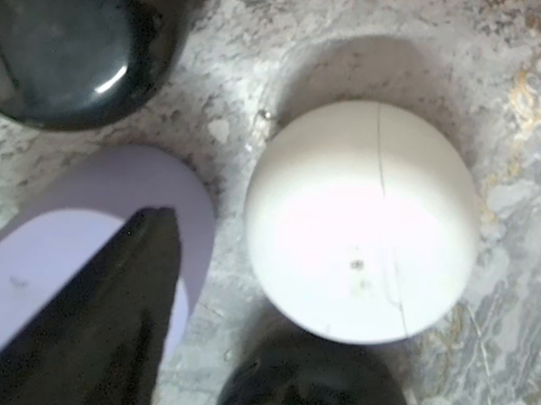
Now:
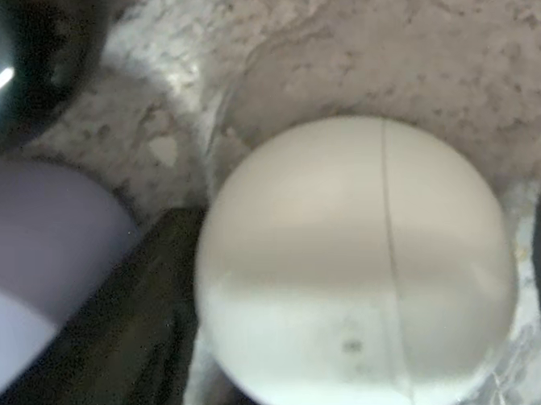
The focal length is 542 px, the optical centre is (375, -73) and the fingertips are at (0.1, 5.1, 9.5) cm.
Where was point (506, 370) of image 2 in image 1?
[485, 322]
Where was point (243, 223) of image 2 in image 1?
[276, 181]
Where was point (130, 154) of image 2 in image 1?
[194, 133]
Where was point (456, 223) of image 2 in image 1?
[437, 185]
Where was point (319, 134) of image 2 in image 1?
[332, 113]
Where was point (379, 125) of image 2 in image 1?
[376, 106]
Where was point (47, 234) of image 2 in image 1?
[148, 186]
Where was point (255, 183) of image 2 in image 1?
[285, 151]
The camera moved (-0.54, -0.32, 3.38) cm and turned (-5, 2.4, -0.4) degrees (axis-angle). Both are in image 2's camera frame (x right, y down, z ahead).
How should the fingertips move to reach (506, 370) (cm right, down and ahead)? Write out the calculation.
Same point in image 1: (485, 322)
Lens distortion: small
With the camera's turn undone = (485, 322) rotated by (5, -2.4, 0.4) degrees = (454, 252)
Disparity in y = 252 - 370 = -118 px
Pixels from centre = 252 - (-73) = 325 px
Depth = (focal length · move down - pixels from centre · move ahead) / disparity = (542 · (-0.32) - 325 · 3.38) / (-118) = (-173.44 - 1098.5) / (-118) = -1271.94 / (-118) = 10.8 cm
Right of the camera ≈ 2.6 cm
Down from the camera ≈ 8.3 cm
From the fingertips = (right, down, depth) - fingertips = (2.6, 8.3, 10.8) - (0.1, 5.1, 9.5) = (2.5, 3.2, 1.3) cm
Between the fingers? no
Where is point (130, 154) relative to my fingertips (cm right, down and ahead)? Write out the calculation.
Same point in image 1: (194, 133)
Lens distortion: small
With the camera's turn undone = (194, 133) rotated by (5, -2.4, 0.4) degrees = (173, 82)
Disparity in y = 82 - 154 = -72 px
Pixels from centre = 82 - (-73) = 155 px
Depth = (focal length · move down - pixels from centre · move ahead) / disparity = (542 · (-0.32) - 155 · 3.38) / (-72) = (-173.44 - 523.9) / (-72) = -697.34 / (-72) = 9.7 cm
Right of the camera ≈ -4.4 cm
Down from the camera ≈ 3.8 cm
From the fingertips = (right, down, depth) - fingertips = (-4.4, 3.8, 9.7) - (0.1, 5.1, 9.5) = (-4.5, -1.3, 0.2) cm
Between the fingers? maybe
